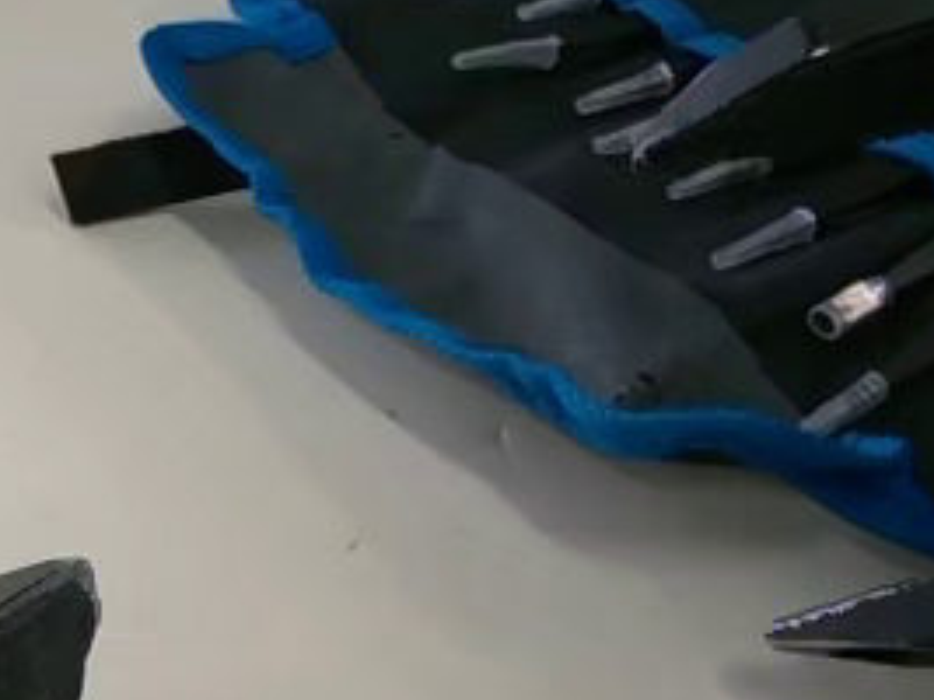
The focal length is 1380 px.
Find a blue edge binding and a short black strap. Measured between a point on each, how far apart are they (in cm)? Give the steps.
Blue edge binding: at (862, 474), depth ≈ 20.6 cm
Short black strap: at (131, 176), depth ≈ 25.7 cm
Difference across the image ≈ 13.3 cm
Depth difference = 25.7 - 20.6 = 5.1 cm
Distance = √(difference across the image² + depth difference²) = √(13.3² + 5.1²) = 14.2 cm
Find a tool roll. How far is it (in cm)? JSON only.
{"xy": [921, 327], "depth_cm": 23.1}
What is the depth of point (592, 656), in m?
0.19
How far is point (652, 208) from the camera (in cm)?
24.4
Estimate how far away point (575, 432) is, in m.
0.21
